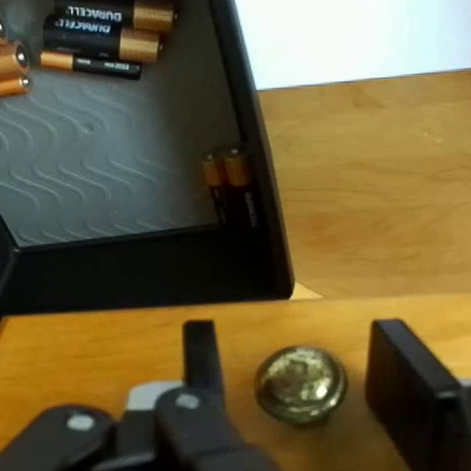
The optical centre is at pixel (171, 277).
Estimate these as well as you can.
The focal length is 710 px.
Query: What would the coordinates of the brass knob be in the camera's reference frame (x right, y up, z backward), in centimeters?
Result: (3.0, -2.4, -16.8)
